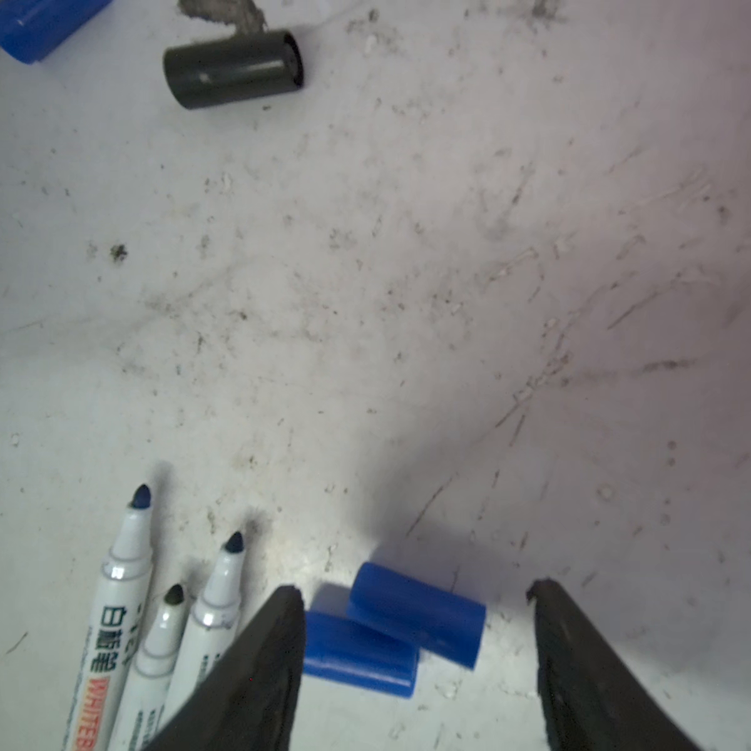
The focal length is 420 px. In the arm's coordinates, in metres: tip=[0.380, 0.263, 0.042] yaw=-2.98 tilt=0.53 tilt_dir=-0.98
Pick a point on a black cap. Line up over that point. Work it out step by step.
Black cap: pixel (236, 67)
Where the gripper would land: (426, 564)
Error right in the picture ≈ -0.047 m
Error up in the picture ≈ 0.123 m
Picture right, in the arm's axes = (cos(yaw), sin(yaw)) = (cos(-2.98), sin(-2.98)) = (-0.987, -0.161)
Picture up, in the arm's axes = (-sin(yaw), cos(yaw)) = (0.161, -0.987)
Move = error right × picture right + error up × picture up = -0.047 × (-0.987, -0.161) + 0.123 × (0.161, -0.987) = (0.066, -0.114) m
Target = tip + move = (0.380, 0.263) + (0.066, -0.114) = (0.446, 0.149) m
Length of the move = √(0.066² + (-0.114)²) = 0.132 m
Lined up before the move (within 0.02 m)? 0.132 ≥ 0.02, so no
